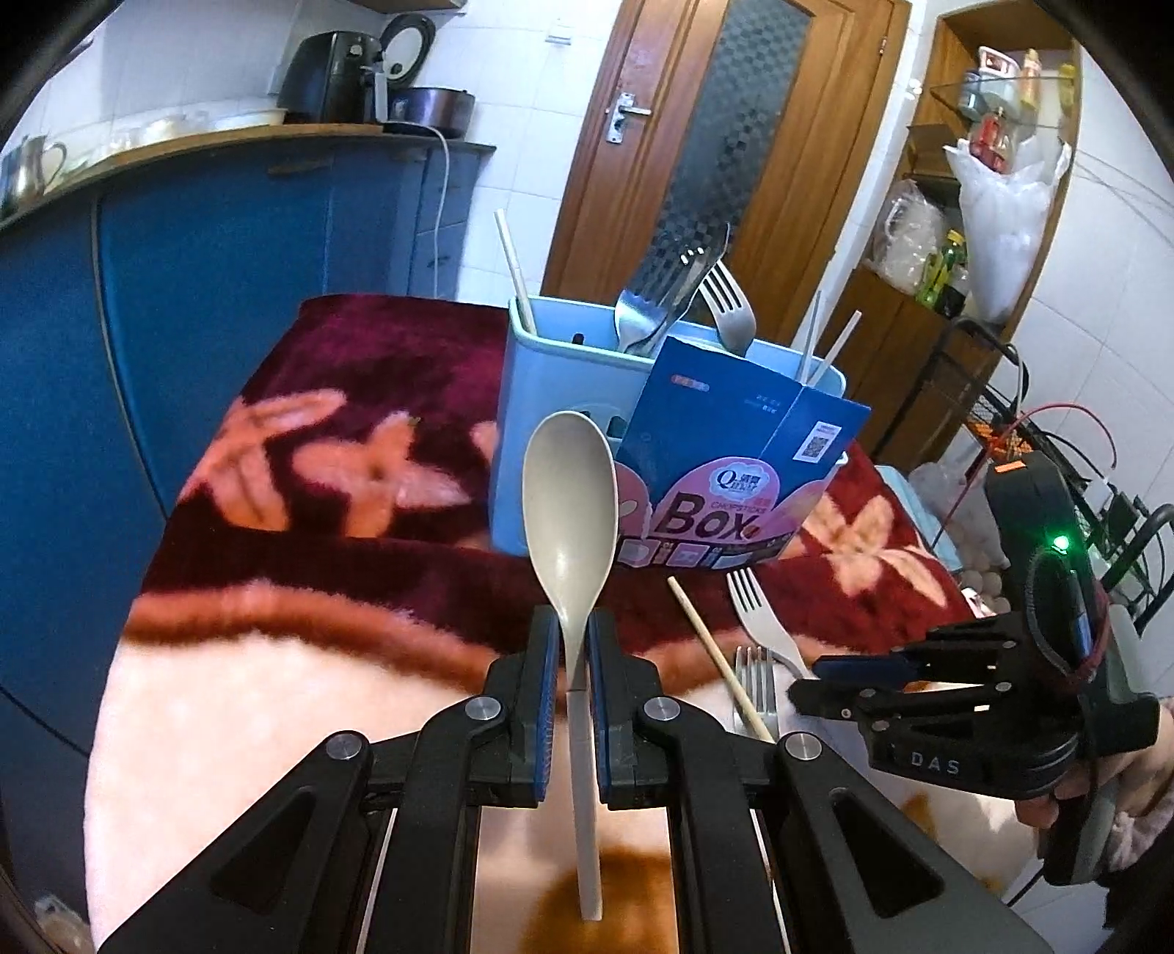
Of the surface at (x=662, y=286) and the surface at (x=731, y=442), the surface at (x=662, y=286) is higher.
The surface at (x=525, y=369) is 9.2 cm above the work surface.
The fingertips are 5.8 cm off the work surface.
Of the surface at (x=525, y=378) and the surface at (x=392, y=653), the surface at (x=525, y=378) is higher.
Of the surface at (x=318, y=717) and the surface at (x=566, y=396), the surface at (x=566, y=396) is higher.
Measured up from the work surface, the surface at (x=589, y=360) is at 10.2 cm.
